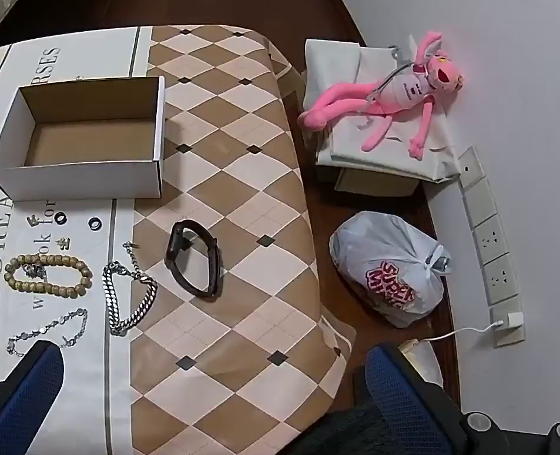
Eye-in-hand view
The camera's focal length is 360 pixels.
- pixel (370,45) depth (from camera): 119.0 centimetres
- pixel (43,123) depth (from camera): 37.5 centimetres
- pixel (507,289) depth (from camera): 64.6 centimetres
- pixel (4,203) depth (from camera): 32.4 centimetres
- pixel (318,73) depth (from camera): 88.7 centimetres
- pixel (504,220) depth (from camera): 66.9 centimetres
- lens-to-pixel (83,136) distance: 38.1 centimetres
